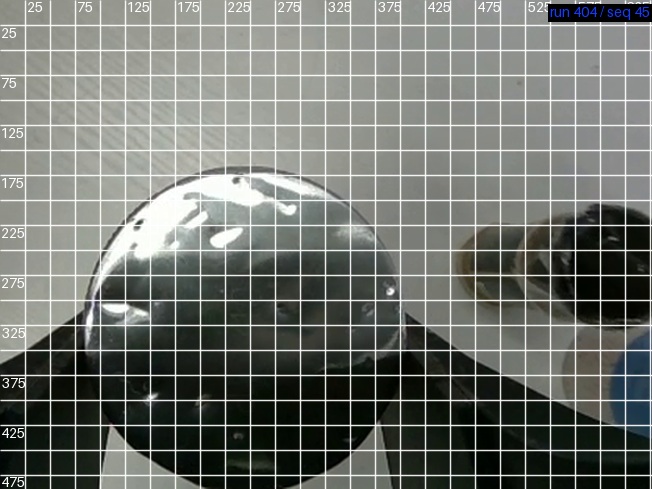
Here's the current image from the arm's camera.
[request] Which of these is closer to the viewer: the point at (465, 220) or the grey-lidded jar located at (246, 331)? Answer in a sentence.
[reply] Checking the point at (465, 220) against the grey-lidded jar located at (246, 331), the one with less depth is the grey-lidded jar located at (246, 331).
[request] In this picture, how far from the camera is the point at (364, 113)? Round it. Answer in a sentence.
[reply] The point at (364, 113) sits 32 centimeters from the camera.
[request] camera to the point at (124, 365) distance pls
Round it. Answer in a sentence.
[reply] The range from the camera to the point at (124, 365) is 11 centimeters.
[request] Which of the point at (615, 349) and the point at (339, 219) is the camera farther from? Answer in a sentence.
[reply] Between the point at (615, 349) and the point at (339, 219), the object deeper in the scene is the point at (615, 349).
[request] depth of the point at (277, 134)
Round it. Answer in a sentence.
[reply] The distance between the lens and the point at (277, 134) is 31 centimeters.
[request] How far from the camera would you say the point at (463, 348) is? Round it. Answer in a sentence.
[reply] The point at (463, 348) lies at roughly 32 centimeters from the camera.
